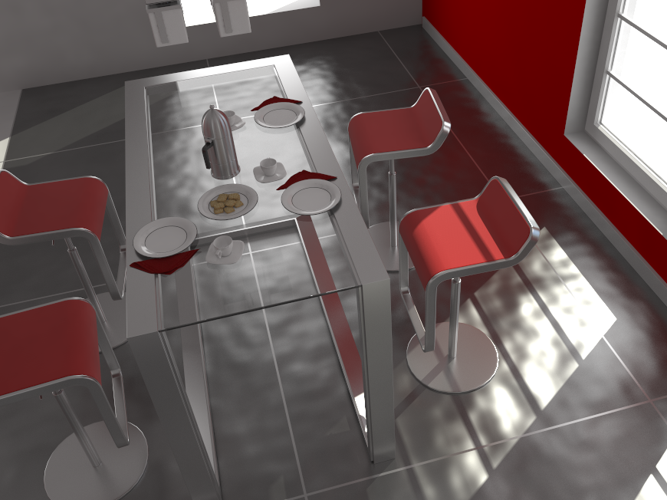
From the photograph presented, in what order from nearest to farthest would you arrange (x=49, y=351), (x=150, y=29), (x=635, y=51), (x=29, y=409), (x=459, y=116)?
(x=49, y=351)
(x=29, y=409)
(x=635, y=51)
(x=459, y=116)
(x=150, y=29)

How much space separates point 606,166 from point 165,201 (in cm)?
240

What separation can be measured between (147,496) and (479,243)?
1635mm

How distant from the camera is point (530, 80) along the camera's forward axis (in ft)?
13.7

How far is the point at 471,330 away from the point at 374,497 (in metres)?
0.95

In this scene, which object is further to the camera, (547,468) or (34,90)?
(34,90)

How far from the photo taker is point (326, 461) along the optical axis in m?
2.77

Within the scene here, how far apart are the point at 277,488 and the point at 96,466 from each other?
76cm

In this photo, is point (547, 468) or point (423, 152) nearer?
point (547, 468)

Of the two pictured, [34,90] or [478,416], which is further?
[34,90]

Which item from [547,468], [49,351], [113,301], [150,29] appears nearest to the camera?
[49,351]

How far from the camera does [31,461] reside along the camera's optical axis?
2885mm

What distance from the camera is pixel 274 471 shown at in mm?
2755

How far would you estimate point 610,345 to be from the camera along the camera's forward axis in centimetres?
310

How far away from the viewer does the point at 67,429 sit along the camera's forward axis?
2.99 m

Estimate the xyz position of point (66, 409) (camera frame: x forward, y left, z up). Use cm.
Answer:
(257, 99, -59)

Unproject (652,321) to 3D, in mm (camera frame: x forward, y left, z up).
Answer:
(3185, -1515, -340)

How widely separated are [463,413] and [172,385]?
4.29 ft

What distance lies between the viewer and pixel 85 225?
2879 millimetres

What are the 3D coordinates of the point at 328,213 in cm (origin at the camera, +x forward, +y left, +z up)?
(237, 2, 13)

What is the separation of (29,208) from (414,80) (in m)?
3.13

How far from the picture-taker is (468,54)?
5.08 m

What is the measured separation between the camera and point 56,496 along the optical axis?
2738 mm
